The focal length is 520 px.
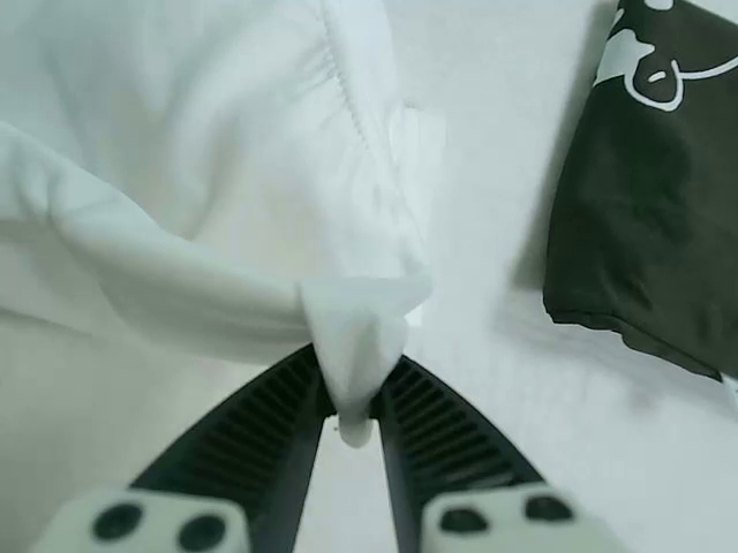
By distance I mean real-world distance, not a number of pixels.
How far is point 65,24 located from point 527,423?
24.4 cm

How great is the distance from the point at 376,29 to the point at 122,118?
106 mm

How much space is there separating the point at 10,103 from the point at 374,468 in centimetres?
20.0

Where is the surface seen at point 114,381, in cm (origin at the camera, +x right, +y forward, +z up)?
(-10.6, 20.7, -4.2)

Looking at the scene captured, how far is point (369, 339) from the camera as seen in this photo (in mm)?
131

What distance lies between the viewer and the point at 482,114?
0.733 ft

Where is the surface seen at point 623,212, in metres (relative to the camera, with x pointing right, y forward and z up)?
(0.094, 0.204, 0.025)

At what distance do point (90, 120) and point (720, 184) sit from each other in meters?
0.249

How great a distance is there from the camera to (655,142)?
0.207 meters

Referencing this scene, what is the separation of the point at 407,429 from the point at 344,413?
0.095 feet

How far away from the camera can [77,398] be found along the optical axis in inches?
8.09

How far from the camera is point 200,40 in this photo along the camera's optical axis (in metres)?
0.197

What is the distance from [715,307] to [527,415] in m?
0.085

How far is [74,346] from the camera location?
0.206 metres

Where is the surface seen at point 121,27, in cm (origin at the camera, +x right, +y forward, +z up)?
(-9.7, 19.5, 9.4)

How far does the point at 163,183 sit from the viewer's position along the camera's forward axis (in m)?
0.195

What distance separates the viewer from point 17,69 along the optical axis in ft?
0.636

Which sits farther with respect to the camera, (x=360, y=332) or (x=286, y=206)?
(x=286, y=206)

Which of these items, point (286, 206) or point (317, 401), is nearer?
point (317, 401)

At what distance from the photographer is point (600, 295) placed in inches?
7.71

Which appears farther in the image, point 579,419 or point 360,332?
point 579,419
